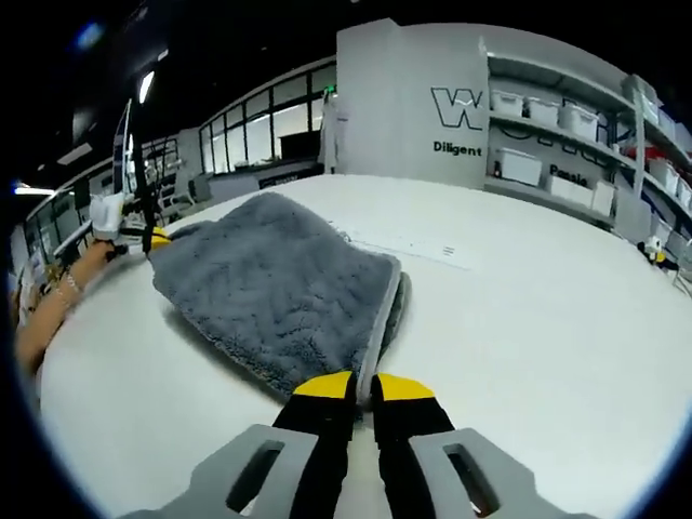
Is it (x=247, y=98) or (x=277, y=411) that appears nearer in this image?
(x=277, y=411)

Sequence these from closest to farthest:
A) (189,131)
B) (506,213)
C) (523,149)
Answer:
(506,213), (523,149), (189,131)

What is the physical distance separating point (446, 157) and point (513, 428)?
2.528 metres

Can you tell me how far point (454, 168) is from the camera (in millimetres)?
2105

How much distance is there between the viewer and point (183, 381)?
11.9 centimetres

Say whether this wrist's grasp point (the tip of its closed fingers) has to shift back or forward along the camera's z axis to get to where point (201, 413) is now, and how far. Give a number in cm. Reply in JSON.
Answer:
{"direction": "back", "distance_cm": 2.7}

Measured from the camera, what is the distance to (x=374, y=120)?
2.175 metres

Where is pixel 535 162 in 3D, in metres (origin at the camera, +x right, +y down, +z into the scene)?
(1.500, -0.902, 1.338)

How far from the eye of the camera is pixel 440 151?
82.40 inches

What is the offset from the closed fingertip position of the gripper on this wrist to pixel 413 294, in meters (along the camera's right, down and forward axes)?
(0.042, -0.031, 0.086)

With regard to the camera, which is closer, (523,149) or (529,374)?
(529,374)

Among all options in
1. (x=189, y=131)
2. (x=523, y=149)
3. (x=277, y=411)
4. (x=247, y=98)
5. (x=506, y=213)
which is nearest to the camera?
(x=277, y=411)

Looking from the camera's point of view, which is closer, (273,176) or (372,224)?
(372,224)

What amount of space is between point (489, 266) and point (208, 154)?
22.436ft

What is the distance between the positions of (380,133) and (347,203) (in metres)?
2.205

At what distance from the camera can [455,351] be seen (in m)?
0.150

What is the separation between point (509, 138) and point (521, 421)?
8.209 ft

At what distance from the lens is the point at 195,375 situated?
0.412 ft

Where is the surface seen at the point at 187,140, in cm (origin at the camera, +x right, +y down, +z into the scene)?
(-457.0, -346.9, 409.6)

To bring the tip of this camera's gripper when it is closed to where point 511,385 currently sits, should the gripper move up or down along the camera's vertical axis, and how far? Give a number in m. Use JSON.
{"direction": "down", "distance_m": 0.024}

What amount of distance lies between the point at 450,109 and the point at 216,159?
223.11 inches

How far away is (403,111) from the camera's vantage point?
2021 millimetres

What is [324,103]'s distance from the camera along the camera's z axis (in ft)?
6.757

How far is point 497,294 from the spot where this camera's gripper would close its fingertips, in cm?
15.6

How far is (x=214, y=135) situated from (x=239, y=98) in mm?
1485

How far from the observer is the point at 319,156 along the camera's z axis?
230.0cm

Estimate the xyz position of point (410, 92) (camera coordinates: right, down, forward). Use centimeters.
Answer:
(56.2, -190.7, 187.5)
